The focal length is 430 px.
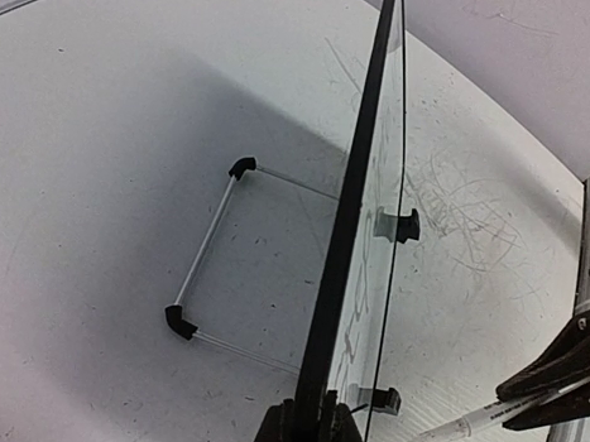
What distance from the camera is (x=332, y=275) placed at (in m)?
0.098

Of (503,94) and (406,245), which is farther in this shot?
(503,94)

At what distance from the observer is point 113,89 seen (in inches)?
14.27

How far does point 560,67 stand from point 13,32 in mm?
737

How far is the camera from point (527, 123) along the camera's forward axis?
0.638 meters

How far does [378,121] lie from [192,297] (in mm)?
201

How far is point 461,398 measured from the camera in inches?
12.72

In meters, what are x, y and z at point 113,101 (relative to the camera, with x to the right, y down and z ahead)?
(-0.165, -0.106, 0.355)

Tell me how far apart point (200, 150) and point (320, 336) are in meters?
0.298

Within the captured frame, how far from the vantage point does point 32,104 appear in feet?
1.054

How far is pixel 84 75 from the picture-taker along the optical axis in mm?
359

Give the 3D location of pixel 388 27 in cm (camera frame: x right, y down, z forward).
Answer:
(4.0, -8.3, 16.9)

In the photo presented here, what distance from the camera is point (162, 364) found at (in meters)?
0.261

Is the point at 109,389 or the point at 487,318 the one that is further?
the point at 487,318

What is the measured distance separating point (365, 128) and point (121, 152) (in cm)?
26.3

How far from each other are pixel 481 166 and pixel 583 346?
394 mm

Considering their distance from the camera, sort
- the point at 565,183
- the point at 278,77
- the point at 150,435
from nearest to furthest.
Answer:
the point at 150,435 < the point at 278,77 < the point at 565,183

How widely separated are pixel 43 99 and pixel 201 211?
181 mm

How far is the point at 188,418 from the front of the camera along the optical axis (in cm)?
24.9

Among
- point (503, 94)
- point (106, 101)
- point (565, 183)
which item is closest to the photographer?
point (106, 101)

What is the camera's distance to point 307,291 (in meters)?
0.328

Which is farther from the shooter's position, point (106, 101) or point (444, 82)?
point (444, 82)

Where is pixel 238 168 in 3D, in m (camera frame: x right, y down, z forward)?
(-0.049, -0.044, 0.363)
